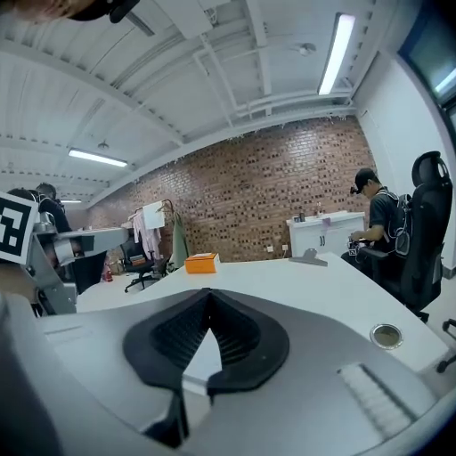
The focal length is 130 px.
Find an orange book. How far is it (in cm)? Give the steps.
Pixel: (203, 261)
Opposite edges: (184, 263), (215, 263)
Size in pixels = 215 − 184 = 31 px
True size ≈ 14.8 cm
Distance from the camera = focal length × true size ÷ size in pixels = 130 × 14.8 ÷ 31 = 62.1 cm
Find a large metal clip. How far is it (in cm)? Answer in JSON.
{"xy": [309, 259], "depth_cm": 47.0}
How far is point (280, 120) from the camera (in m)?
1.774
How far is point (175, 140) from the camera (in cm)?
235.0
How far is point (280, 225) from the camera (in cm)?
199.3
